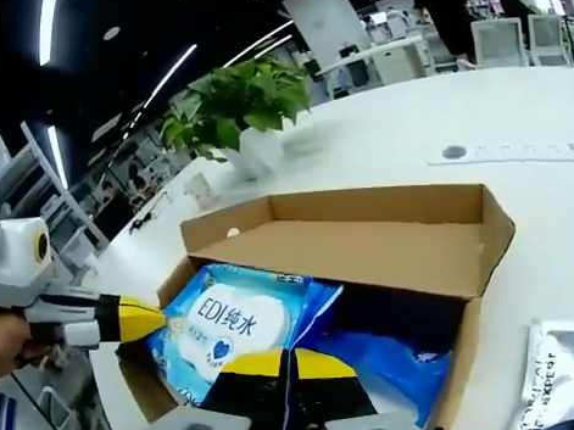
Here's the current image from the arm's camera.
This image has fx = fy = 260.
* **nearer the camera, the wipes pack at 234,317 or the plant at 240,104:** The wipes pack
* **farther from camera (pixel 301,74 vs the box at 358,240):** Pixel 301,74
* **camera-to-pixel 421,267 distance:** 141 millimetres
* **closer to camera (pixel 271,260 vs pixel 319,52):** Pixel 271,260
* **pixel 138,137 depth:** 5414 millimetres
* **pixel 461,229 depth from viewpoint:** 196 millimetres
* **depth reading for pixel 460,193:** 212 millimetres
